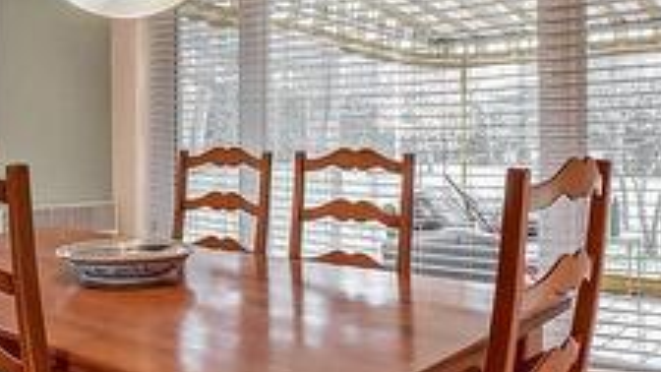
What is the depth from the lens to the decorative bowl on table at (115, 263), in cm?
196.5
